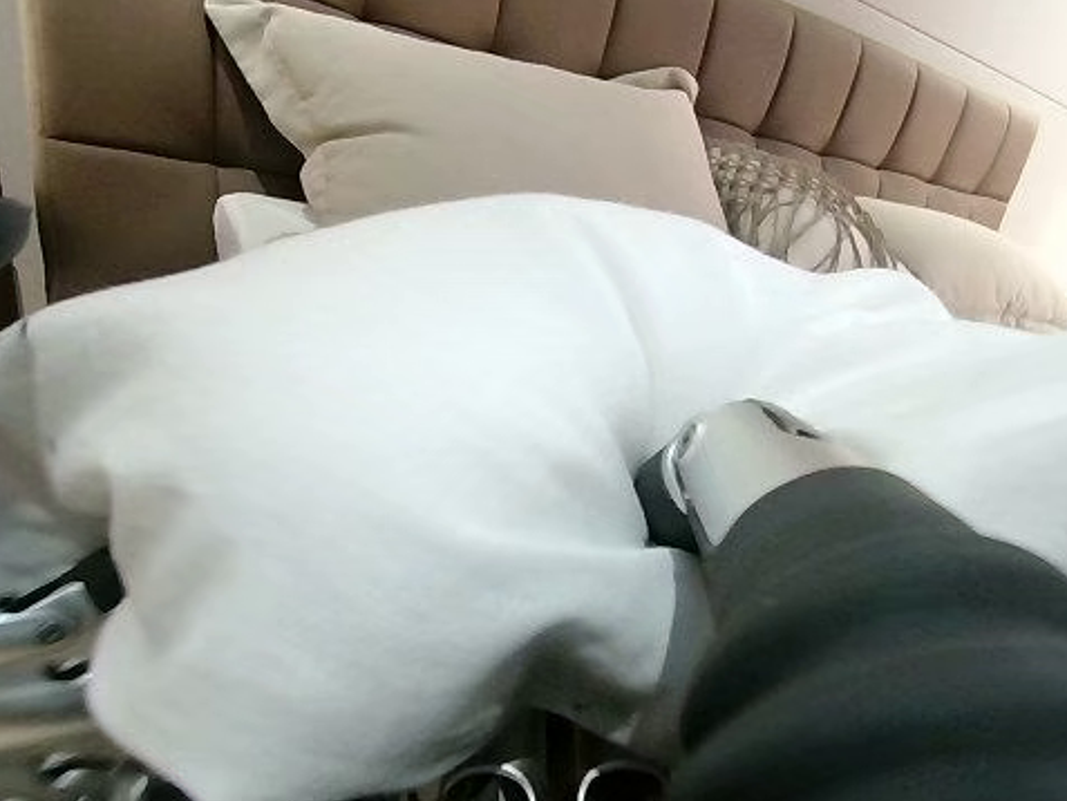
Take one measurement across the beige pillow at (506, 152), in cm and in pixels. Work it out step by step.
Real size ≈ 56.8 cm
Endpoints: (261, 102), (715, 195)
Size in the image = √((715 - 261)² + (195 - 102)²) = 463 px
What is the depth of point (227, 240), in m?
0.738
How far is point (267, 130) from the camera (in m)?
0.837
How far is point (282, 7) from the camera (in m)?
0.774
